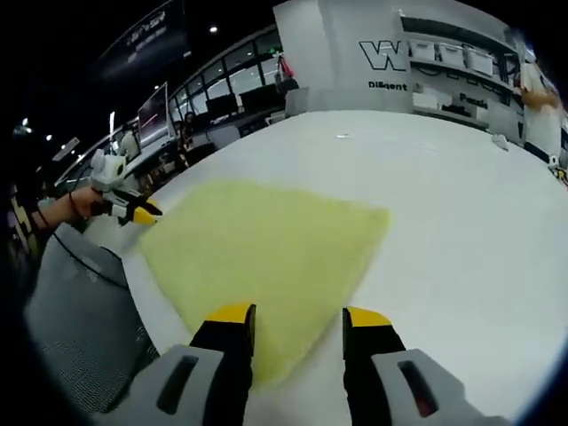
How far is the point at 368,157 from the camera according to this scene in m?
0.34

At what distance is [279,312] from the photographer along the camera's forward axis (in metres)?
0.14

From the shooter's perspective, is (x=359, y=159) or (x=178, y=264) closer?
(x=178, y=264)

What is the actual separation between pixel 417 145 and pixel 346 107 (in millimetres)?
817

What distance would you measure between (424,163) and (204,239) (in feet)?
1.31

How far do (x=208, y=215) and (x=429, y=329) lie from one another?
31.8 centimetres

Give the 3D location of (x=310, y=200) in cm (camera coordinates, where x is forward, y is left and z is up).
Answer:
(25.3, -2.0, 2.9)

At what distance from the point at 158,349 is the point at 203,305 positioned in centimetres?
7.4

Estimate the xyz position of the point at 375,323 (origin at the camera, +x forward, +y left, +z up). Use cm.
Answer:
(7.5, -3.9, -4.9)

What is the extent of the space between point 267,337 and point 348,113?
3.286 ft

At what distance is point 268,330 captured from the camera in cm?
12.7

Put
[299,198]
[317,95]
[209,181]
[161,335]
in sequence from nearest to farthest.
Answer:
[161,335], [299,198], [209,181], [317,95]

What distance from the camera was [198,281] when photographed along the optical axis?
177mm

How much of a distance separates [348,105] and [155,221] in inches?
45.76

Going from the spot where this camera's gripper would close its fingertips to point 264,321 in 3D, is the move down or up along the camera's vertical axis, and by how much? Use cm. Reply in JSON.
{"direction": "down", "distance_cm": 2.5}

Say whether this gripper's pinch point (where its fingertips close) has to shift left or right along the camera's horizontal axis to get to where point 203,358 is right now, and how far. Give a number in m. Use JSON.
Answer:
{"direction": "left", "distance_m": 0.046}

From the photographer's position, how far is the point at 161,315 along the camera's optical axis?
0.14m

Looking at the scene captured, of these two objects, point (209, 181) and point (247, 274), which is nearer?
point (247, 274)

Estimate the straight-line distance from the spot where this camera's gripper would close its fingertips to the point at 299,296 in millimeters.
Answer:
22

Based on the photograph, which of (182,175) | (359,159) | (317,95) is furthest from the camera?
(317,95)

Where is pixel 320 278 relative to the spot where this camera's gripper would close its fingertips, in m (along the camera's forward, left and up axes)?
(0.029, -0.011, 0.006)

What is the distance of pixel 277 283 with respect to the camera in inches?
6.35

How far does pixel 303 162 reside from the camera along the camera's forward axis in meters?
0.36

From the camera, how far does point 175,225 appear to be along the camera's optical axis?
11.01 inches

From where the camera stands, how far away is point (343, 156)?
1.167 feet

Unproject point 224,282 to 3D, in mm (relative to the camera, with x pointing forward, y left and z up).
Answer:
(172, 71, -61)

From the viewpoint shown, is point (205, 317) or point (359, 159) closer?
point (205, 317)
